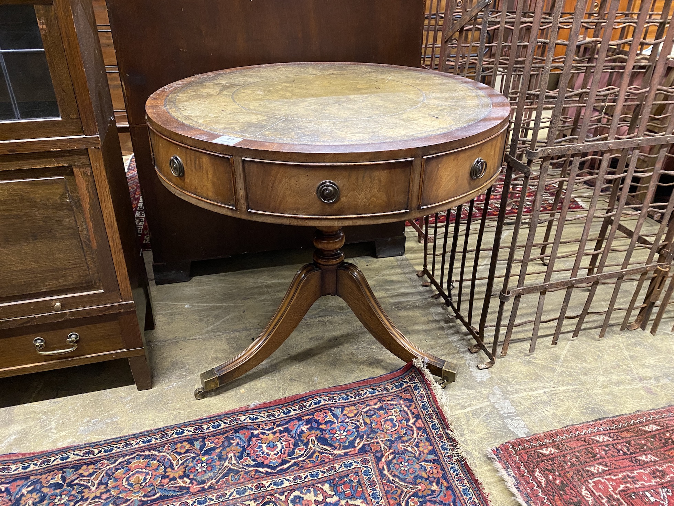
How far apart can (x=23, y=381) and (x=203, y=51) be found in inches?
52.7

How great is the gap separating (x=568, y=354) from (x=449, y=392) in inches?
20.4

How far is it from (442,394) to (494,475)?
28 centimetres

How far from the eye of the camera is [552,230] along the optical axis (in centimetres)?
274

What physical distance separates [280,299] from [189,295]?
0.41 meters

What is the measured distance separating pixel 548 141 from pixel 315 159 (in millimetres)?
771

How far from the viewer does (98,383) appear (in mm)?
1658

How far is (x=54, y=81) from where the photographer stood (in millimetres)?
1189

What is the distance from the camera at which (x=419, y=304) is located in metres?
2.08

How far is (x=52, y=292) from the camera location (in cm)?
142

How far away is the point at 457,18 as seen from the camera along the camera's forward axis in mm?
2199

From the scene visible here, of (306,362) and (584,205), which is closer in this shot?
(306,362)

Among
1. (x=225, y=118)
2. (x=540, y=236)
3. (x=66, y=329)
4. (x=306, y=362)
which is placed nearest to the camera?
(x=225, y=118)

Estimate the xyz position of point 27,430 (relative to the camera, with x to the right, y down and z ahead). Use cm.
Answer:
(-95, 54, 148)

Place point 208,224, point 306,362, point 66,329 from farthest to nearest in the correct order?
point 208,224, point 306,362, point 66,329

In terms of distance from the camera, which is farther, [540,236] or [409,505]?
[540,236]

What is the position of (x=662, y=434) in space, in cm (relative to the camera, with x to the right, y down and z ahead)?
(98, 55, 147)

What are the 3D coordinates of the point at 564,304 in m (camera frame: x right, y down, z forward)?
(0.82, 0.19, 1.76)

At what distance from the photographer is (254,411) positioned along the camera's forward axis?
154cm

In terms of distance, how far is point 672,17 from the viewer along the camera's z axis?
136 centimetres

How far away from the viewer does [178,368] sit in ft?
5.66

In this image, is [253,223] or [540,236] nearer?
[253,223]

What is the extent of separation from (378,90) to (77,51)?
0.81m
